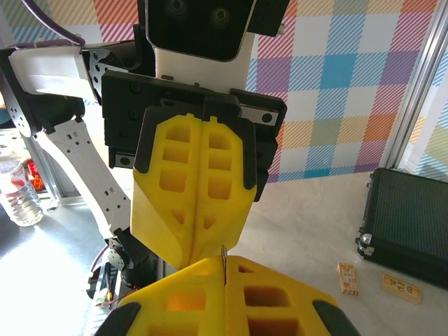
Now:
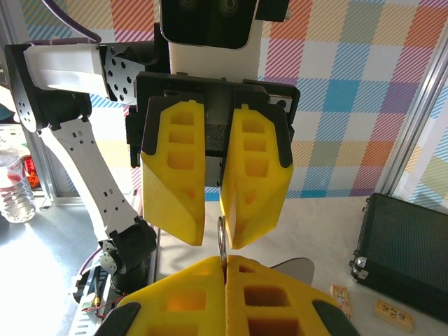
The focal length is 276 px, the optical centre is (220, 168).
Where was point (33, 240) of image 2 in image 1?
[44, 241]
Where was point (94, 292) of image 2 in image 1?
[107, 287]
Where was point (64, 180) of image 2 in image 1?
[67, 180]
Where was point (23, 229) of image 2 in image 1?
[33, 231]
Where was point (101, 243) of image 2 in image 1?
[107, 240]
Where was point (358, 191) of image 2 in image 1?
[362, 167]
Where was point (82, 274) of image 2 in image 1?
[93, 271]
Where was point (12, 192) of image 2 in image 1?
[17, 196]
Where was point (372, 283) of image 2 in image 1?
[378, 259]
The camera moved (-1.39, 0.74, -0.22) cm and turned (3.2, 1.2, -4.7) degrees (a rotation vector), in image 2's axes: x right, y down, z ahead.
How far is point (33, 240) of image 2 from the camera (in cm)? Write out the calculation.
Match in image 1: (44, 241)
Lens distortion: small
Corrected for the turn = (44, 241) rotated by (-3.2, -1.2, 4.7) degrees = (27, 243)
Parallax in x = 27 - 33 = -6 px, too small to triangulate
Depth by eye ≈ 61.6 cm
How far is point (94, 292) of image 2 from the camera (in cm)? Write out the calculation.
Match in image 1: (107, 287)
Lens distortion: small
Corrected for the turn = (107, 287) rotated by (-3.2, -1.2, 4.7) degrees = (87, 297)
Parallax in x = 87 - 94 = -7 px, too small to triangulate
Depth by eye ≈ 52.0 cm
